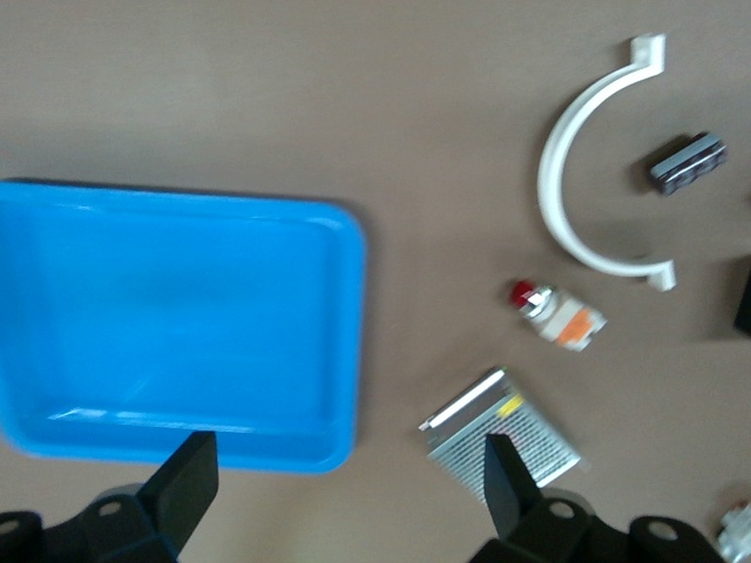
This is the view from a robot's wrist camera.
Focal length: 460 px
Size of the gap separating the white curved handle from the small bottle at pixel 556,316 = 28 millimeters
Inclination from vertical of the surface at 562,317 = 84 deg
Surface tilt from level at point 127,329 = 0 deg
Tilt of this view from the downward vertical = 21 deg
